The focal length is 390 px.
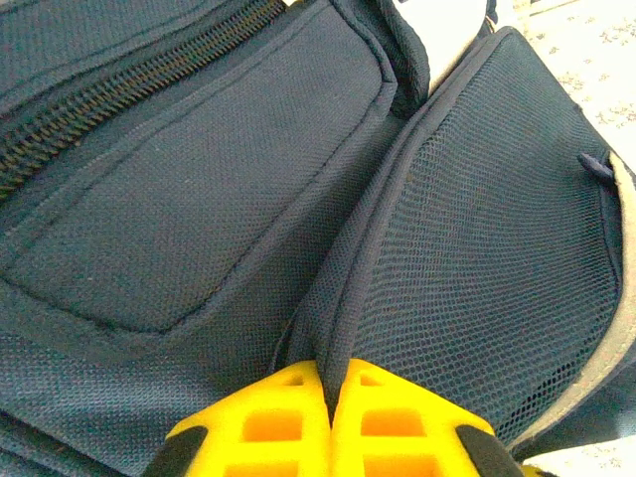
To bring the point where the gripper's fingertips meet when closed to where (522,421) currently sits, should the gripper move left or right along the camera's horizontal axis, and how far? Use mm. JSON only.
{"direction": "right", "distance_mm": 59}

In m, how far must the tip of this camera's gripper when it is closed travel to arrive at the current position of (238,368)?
0.022

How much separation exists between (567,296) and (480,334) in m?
0.045

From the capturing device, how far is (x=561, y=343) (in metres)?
0.128

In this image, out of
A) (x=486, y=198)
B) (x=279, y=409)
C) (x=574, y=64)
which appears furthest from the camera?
(x=574, y=64)

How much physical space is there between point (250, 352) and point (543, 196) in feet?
0.438

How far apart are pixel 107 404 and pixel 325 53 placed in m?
0.112

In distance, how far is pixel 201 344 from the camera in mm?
91

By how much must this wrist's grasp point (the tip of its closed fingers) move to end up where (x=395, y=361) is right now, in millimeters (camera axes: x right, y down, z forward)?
(19, -2, 9)

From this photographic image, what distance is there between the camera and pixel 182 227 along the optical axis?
0.292 ft

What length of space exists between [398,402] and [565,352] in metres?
0.088

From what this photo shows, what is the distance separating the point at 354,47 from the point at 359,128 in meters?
0.030

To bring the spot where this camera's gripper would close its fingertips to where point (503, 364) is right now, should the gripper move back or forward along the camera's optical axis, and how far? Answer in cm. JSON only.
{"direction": "forward", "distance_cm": 2.5}

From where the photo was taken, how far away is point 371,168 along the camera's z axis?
12.7 cm

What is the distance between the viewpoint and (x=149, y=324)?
0.277 ft

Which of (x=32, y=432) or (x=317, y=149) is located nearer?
(x=32, y=432)

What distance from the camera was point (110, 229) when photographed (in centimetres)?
8.2

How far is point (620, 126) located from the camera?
21.03 inches

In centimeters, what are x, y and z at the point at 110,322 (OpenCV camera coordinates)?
(-4.3, 1.7, 8.0)

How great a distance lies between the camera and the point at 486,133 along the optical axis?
0.474 feet

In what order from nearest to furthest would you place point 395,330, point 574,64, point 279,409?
1. point 279,409
2. point 395,330
3. point 574,64

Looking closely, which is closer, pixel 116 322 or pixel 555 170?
pixel 116 322

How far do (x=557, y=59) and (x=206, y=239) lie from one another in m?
0.694

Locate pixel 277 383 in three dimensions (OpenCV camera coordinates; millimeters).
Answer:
(-8, 29, 79)

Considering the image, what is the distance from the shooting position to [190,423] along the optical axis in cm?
6.5

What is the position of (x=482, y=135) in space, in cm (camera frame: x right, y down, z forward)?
(6.1, -3.8, 14.3)

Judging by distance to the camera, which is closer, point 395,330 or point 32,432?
point 32,432
